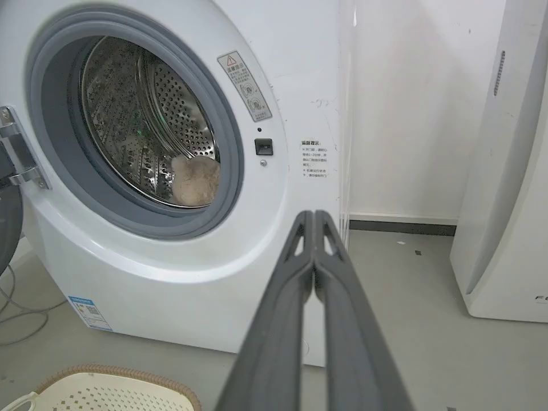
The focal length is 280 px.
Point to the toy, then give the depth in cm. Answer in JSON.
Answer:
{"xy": [196, 181], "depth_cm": 61.7}

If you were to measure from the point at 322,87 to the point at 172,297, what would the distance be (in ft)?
1.522

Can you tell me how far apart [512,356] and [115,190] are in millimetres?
873

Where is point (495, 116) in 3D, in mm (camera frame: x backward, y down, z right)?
(-488, -174, 428)

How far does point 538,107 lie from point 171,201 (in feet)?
2.260

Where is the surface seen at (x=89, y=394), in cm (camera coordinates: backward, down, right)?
(-50.8, 32.6, -31.7)

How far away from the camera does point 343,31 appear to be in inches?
11.09

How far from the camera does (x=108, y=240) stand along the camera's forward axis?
1.817 ft

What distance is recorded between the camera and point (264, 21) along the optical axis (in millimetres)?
277

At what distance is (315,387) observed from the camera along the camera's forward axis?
54.9 cm

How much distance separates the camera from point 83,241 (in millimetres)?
555

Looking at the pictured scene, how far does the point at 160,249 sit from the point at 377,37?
69.9 centimetres

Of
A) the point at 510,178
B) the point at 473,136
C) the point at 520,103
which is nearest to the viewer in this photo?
the point at 520,103

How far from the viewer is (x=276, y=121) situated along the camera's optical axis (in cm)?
34.4

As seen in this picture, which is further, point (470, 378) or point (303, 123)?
point (470, 378)

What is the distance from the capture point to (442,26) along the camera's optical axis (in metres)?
0.619

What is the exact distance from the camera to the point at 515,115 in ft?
1.368

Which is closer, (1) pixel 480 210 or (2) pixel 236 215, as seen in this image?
(2) pixel 236 215
